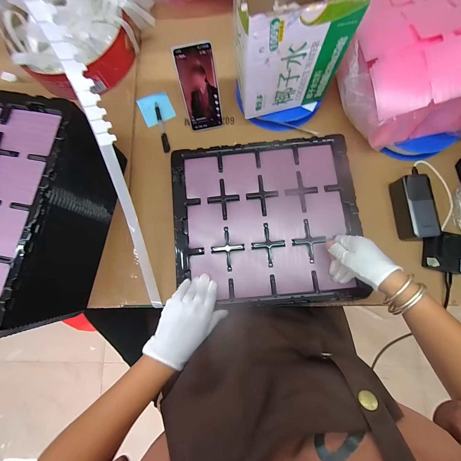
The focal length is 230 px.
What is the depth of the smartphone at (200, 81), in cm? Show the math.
Opposite edges: (190, 45), (207, 129)
Physical span across the line of sight ≈ 18.3 cm
Span in pixels = sqrt((207 - 190)^2 + (129 - 45)^2) = 86 px
Depth = focal length * physical span / span in pixels = 230 * 18.3 / 86 = 48.9 cm
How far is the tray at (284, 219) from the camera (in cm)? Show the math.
Opposite edges: (173, 220), (360, 220)
Physical span across the line of sight ≈ 38.2 cm
Span in pixels = 360 - 173 = 187 px
Depth = focal length * physical span / span in pixels = 230 * 38.2 / 187 = 47.0 cm
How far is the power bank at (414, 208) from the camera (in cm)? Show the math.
Opposite edges: (413, 167), (430, 237)
Physical span across the line of sight ≈ 15.1 cm
Span in pixels = sqrt((430 - 413)^2 + (237 - 167)^2) = 72 px
Depth = focal length * physical span / span in pixels = 230 * 15.1 / 72 = 48.2 cm
